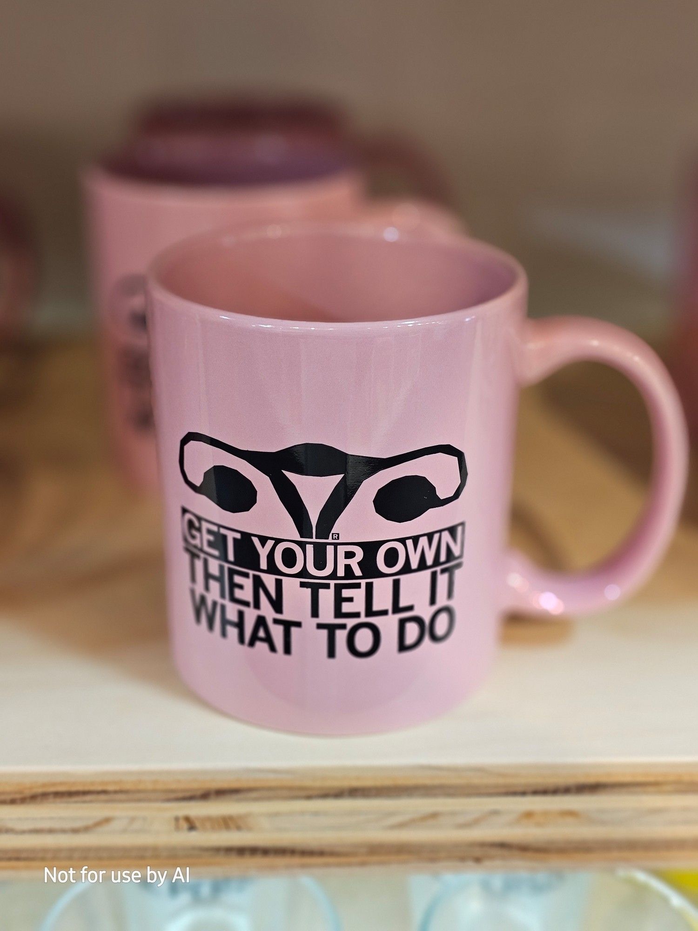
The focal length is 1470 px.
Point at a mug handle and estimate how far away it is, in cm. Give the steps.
Location: (663, 481)
Opposite edges: (593, 610), (616, 327)
Size in the image = √((616 − 593)² + (610 − 327)²) = 284 px
Actual size ≈ 6.3 cm
Distance = focal length × actual size ÷ size in the image = 1470 × 6.3 ÷ 284 = 32.6 cm
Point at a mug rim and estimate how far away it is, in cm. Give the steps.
Location: (333, 230)
Opposite edges: (146, 272), (526, 274)
Size in the image = √((526 − 146)² + (274 − 272)²) = 380 px
Actual size ≈ 8.2 cm
Distance = focal length × actual size ÷ size in the image = 1470 × 8.2 ÷ 380 = 31.7 cm
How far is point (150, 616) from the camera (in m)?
0.35
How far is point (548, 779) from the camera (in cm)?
30.4
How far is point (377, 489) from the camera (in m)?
0.29
